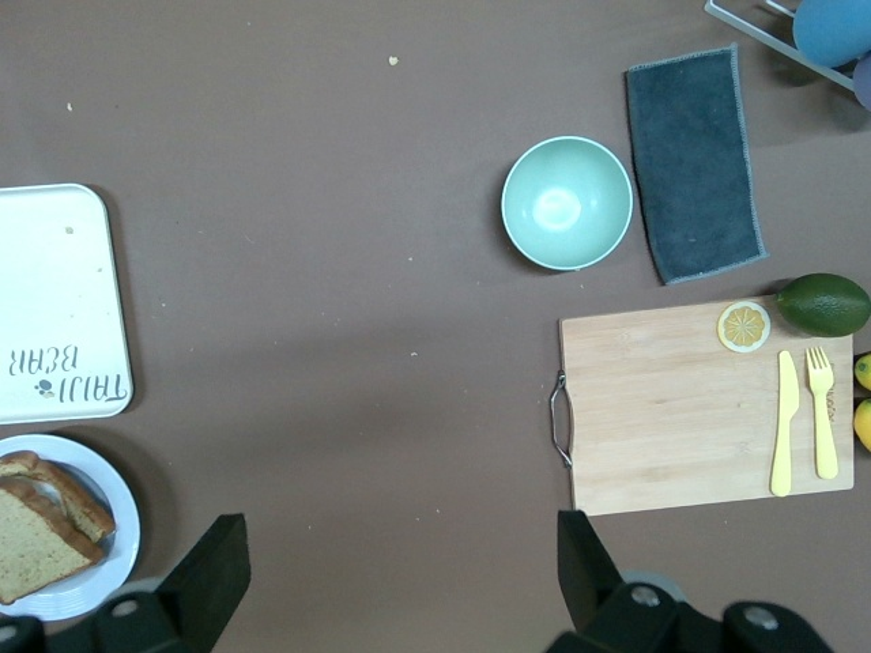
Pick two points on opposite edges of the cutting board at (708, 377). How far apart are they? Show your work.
Real span ~ 23.4 cm
Opposite edges: (703, 305), (718, 500)
Span in the image = sqrt((718 - 703)**2 + (500 - 305)**2) = 196 px
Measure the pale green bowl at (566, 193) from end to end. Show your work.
Real span ~ 13.5 cm
Opposite edges: (567, 136), (567, 270)
Span in the image = 270 - 136 = 134 px
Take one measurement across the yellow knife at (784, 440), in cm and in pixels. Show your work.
Real span ~ 16.8 cm
Opposite edges: (781, 496), (790, 354)
Span in the image = sqrt((790 - 781)**2 + (496 - 354)**2) = 142 px
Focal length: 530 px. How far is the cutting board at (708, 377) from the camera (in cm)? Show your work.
Distance from the camera = focal length * real span / span in the image = 530 * 23.4 / 196 = 63.3 cm
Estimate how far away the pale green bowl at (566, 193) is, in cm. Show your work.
Distance from the camera = focal length * real span / span in the image = 530 * 13.5 / 134 = 53.4 cm
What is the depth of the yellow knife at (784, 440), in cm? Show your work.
Distance from the camera = focal length * real span / span in the image = 530 * 16.8 / 142 = 62.7 cm
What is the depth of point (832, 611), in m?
0.641
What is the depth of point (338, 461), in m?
0.621
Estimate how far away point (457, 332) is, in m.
0.601
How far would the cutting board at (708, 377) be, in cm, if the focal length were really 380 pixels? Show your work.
Distance from the camera = focal length * real span / span in the image = 380 * 23.4 / 196 = 45.4 cm
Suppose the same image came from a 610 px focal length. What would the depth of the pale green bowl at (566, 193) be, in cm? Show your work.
Distance from the camera = focal length * real span / span in the image = 610 * 13.5 / 134 = 61.5 cm
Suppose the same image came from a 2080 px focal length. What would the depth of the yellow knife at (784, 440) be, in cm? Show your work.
Distance from the camera = focal length * real span / span in the image = 2080 * 16.8 / 142 = 246.1 cm
